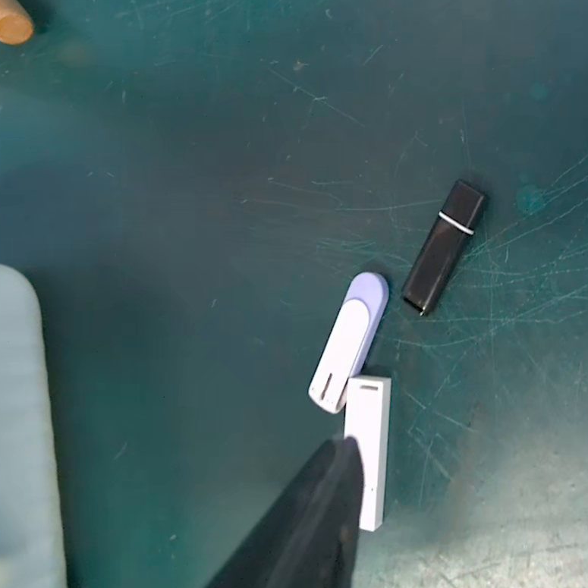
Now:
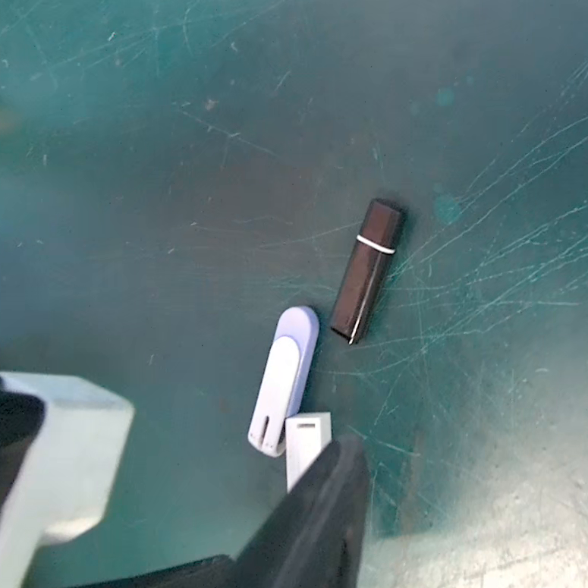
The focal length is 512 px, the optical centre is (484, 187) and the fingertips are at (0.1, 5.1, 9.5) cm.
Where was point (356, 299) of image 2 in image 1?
[431, 273]
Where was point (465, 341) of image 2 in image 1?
[535, 328]
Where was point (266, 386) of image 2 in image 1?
[332, 344]
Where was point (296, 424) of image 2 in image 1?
[358, 385]
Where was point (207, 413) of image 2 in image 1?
[267, 362]
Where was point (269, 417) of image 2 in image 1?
[332, 374]
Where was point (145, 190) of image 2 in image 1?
[223, 140]
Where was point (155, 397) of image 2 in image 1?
[215, 340]
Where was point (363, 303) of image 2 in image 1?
[438, 279]
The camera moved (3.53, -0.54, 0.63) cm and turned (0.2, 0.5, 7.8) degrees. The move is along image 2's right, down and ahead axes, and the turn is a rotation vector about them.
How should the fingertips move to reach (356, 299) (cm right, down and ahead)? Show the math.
In image 1: (431, 273)
Lens distortion: small
With the camera's turn undone = (431, 273) rotated by (-0.2, -0.5, -7.8) degrees = (439, 282)
Disparity in x = 439 - 356 = 83 px
Pixels from centre = 439 - 484 = -45 px
Depth = (focal length * move right - pixels from centre * move ahead) / disparity = (512 * 3.53 - (-45) * 0.63) / 83 = (1807.36 - (-28.35)) / 83 = 1835.71 / 83 = 22.1 cm
Right of the camera ≈ -5.6 cm
Down from the camera ≈ 4.5 cm
Offset = (right, down, depth) - fingertips = (-5.6, 4.5, 22.1) - (0.1, 5.1, 9.5) = (-5.7, -0.6, 12.6) cm
If I closed now, would that point be between the fingertips? no
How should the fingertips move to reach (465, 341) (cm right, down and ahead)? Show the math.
In image 1: (535, 328)
Lens distortion: small
With the camera's turn undone = (535, 328) rotated by (-0.2, -0.5, -7.8) degrees = (549, 322)
Disparity in x = 549 - 465 = 84 px
Pixels from centre = 549 - 484 = 65 px
Depth = (focal length * move right - pixels from centre * move ahead) / disparity = (512 * 3.53 - 65 * 0.63) / 84 = (1807.36 - 40.95) / 84 = 1766.41 / 84 = 21.0 cm
Right of the camera ≈ -0.8 cm
Down from the camera ≈ 5.9 cm
Offset = (right, down, depth) - fingertips = (-0.8, 5.9, 21.0) - (0.1, 5.1, 9.5) = (-0.9, 0.8, 11.5) cm
If I closed now, would that point be between the fingertips? no
